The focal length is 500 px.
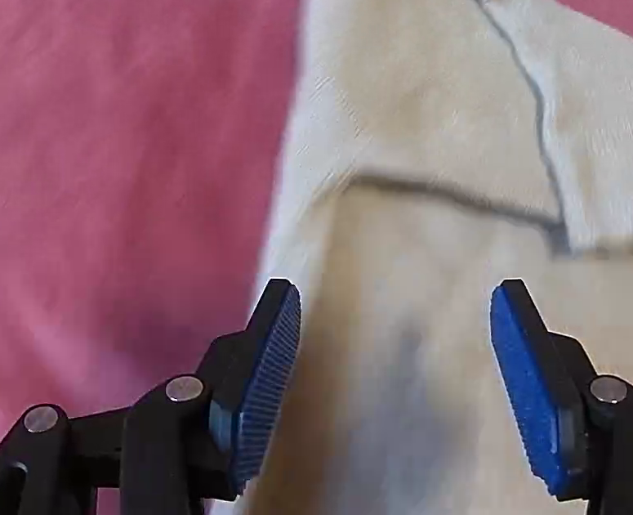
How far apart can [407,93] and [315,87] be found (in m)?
0.040

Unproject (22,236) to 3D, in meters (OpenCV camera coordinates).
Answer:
(-0.111, -0.002, 0.163)

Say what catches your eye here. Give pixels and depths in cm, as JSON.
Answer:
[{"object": "cream sweater", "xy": [480, 124], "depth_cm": 20.7}]

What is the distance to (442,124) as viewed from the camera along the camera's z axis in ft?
0.662

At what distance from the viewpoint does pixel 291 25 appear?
0.219 metres

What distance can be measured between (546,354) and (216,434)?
0.196ft

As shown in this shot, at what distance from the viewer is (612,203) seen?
207 millimetres

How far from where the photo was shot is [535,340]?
90mm

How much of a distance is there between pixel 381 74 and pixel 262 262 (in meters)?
0.094

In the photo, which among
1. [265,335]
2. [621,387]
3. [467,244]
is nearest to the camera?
[621,387]

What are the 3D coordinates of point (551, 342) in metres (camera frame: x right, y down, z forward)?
(0.045, 0.018, 0.088)

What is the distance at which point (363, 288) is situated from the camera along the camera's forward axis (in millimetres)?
188

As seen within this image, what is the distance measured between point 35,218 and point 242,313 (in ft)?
0.282

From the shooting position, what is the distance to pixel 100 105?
18.3 centimetres

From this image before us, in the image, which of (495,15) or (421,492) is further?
(495,15)

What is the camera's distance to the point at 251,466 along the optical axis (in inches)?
3.10

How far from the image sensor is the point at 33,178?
0.556ft

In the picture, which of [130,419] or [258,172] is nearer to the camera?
[130,419]
